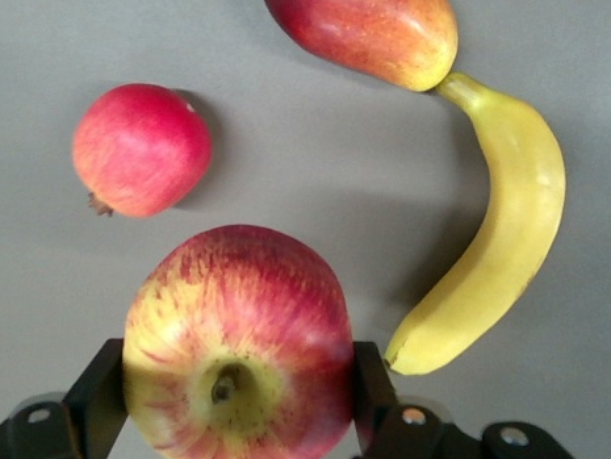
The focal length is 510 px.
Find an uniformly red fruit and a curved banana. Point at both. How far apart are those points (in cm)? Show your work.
Uniformly red fruit: at (141, 144), depth ≈ 27.6 cm
Curved banana: at (499, 262), depth ≈ 29.1 cm
Offset in the image plane ≈ 21.2 cm
Depth offset = 29.1 - 27.6 = 1.5 cm
Straight-line distance = √(offset in the image plane² + depth offset²) = √(21.2² + 1.5²) = 21.3 cm
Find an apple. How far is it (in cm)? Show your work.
Position in the image: (237, 357)
Edge pixels: (124, 354), (352, 354)
Apparent span = 352 - 124 = 228 px
Real span ≈ 6.3 cm
Distance from the camera = focal length · real span / apparent span = 510 · 6.3 / 228 = 14.1 cm
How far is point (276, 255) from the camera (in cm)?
14.5
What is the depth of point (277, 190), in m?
0.339
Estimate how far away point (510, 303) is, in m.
0.297
